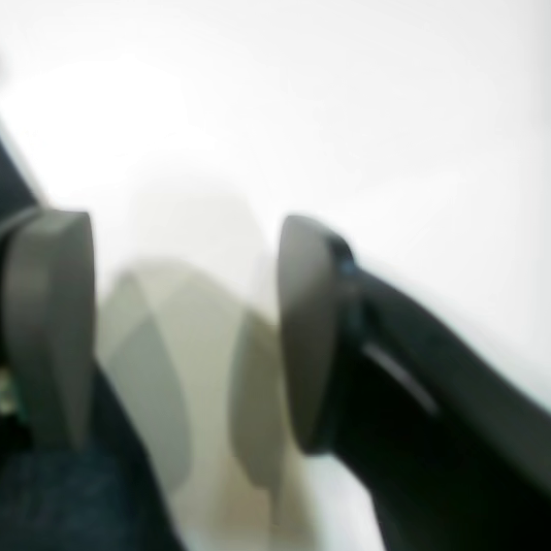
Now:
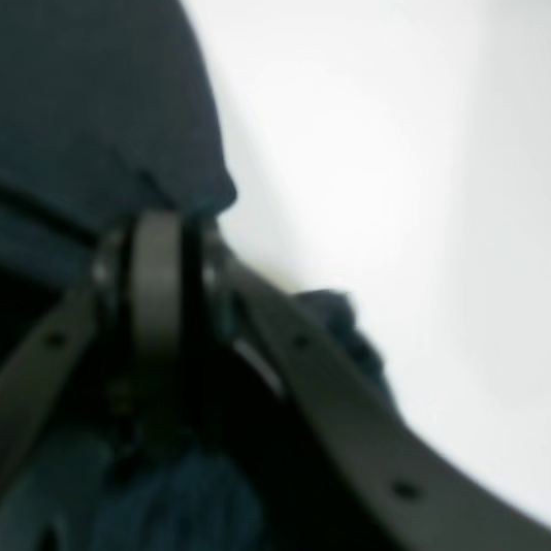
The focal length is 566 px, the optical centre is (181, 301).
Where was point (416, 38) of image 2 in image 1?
[380, 175]
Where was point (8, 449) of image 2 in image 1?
on the gripper
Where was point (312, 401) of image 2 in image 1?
on the gripper
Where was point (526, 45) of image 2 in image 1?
out of view
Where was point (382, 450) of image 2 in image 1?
on the gripper
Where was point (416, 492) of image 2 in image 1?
on the gripper
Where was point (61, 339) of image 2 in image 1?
on the gripper
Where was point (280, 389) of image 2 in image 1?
on the gripper
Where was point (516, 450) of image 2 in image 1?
out of view
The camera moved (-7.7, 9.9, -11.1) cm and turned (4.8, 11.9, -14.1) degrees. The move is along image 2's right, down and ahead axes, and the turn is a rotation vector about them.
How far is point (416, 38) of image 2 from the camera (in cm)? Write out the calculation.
Match in image 1: (380, 175)
Lens distortion: small
With the camera's turn undone = (380, 175) rotated by (-4.8, -11.9, 14.1) degrees = (272, 264)
Disparity in y = 264 − 38 = 226 px
Pixels from centre = 264 − 301 = -37 px
Depth = (focal length × move down − pixels from centre × move ahead) / disparity = (566 × 9.9 − (-37) × (-11.1)) / 226 = (5603.4 − 410.7) / 226 = 5192.7 / 226 = 23.0 cm
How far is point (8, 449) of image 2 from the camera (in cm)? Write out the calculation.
Match in image 1: it moves with the camera, so can't triangulate
Estimated depth ≈ 6.3 cm
